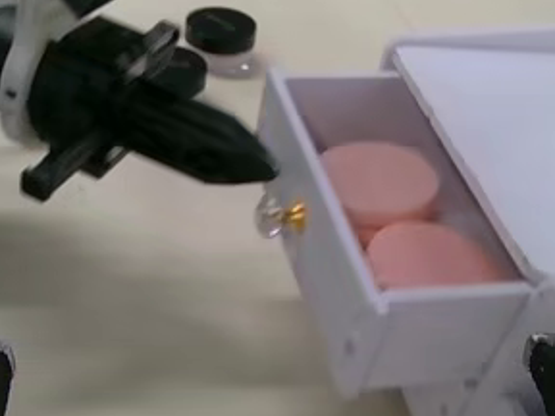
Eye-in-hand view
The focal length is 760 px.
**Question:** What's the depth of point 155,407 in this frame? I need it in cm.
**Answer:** roughly 35.2 cm

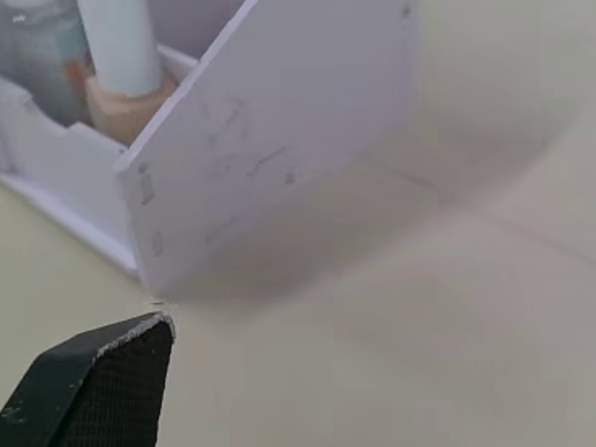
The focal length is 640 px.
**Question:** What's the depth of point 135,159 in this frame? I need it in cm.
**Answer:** roughly 23.4 cm

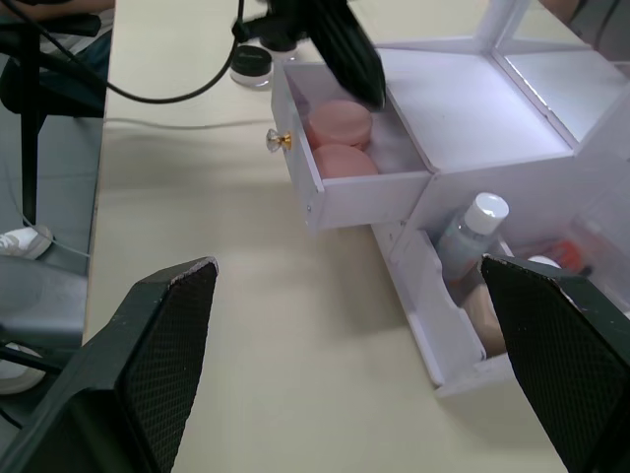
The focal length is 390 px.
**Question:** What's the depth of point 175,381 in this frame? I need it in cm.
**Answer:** roughly 7.3 cm

